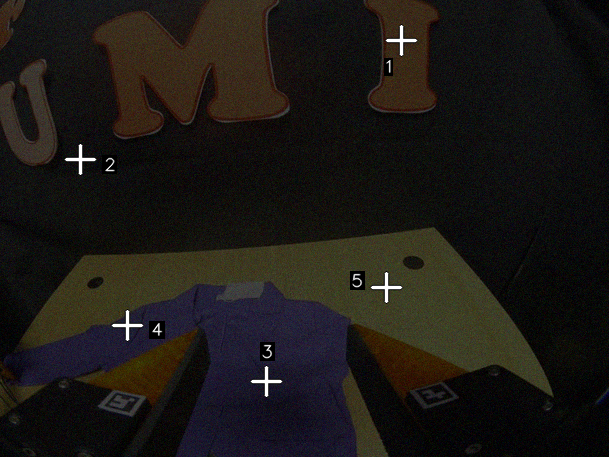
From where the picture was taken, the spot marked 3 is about 14.4 in away.
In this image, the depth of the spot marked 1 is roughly 14.8 in.
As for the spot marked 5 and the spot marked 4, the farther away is the spot marked 5.
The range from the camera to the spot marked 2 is 17.8 in.
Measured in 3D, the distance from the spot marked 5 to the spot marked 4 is 22.0 in.
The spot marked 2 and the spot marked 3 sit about 25.0 in from each other.
